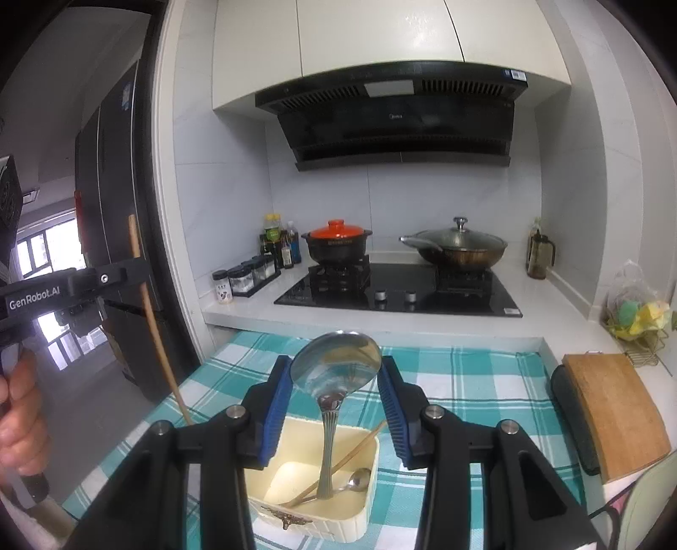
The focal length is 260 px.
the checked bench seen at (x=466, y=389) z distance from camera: 45.3 cm
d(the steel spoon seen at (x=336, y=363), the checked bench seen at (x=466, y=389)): 47.0 cm
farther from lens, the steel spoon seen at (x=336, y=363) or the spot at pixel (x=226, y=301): The spot at pixel (x=226, y=301)
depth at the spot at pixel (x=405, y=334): 59.6 cm
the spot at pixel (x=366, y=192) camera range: 104.5 cm
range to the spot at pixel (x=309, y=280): 89.4 cm
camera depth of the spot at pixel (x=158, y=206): 61.7 cm
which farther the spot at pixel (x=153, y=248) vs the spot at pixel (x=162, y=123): The spot at pixel (x=153, y=248)
